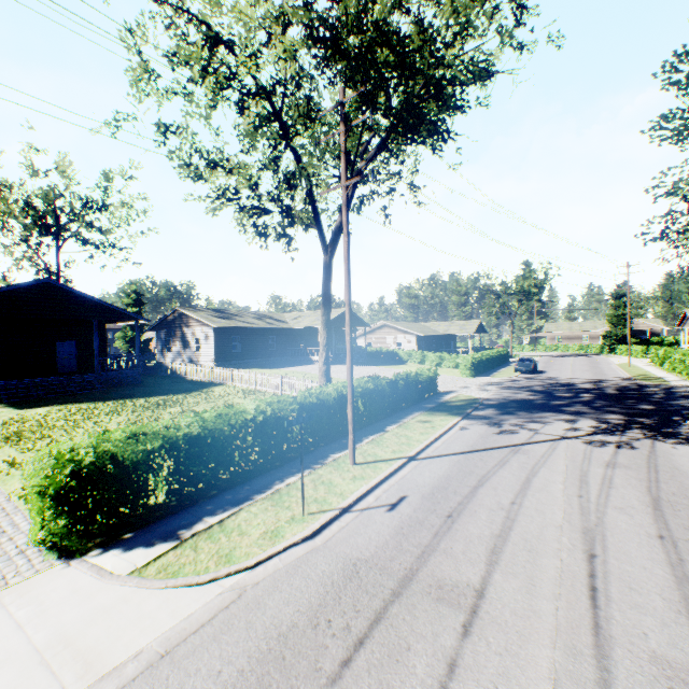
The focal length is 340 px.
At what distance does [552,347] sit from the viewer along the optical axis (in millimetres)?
72875

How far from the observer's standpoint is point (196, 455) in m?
9.05

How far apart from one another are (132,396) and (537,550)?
20.7m

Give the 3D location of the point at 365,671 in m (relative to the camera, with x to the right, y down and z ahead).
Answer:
(0.26, 4.05, 4.27)

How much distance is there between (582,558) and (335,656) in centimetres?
486

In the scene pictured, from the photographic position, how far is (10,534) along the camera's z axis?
24.2 feet

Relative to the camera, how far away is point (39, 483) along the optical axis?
650cm

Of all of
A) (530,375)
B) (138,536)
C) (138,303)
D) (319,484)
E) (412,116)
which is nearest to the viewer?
(138,536)

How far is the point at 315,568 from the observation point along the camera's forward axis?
6203 millimetres

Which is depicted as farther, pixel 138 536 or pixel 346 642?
pixel 138 536

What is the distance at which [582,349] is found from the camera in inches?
2694

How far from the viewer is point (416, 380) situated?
21250 millimetres

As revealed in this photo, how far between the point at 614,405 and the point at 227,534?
2131cm

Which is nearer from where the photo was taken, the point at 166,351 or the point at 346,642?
the point at 346,642

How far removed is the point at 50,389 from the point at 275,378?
41.6ft

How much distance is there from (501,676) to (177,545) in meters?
5.93

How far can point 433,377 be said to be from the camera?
23.5m

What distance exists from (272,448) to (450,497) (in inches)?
214

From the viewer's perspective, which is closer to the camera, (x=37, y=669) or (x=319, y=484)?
(x=37, y=669)

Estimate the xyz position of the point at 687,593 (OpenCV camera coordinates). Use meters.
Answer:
(5.38, 3.91, 5.41)

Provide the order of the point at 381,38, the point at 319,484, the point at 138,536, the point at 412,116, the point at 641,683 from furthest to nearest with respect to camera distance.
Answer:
the point at 412,116, the point at 381,38, the point at 319,484, the point at 138,536, the point at 641,683

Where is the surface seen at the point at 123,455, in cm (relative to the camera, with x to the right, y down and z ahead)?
(-487, 245, 758)

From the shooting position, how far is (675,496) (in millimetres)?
8562
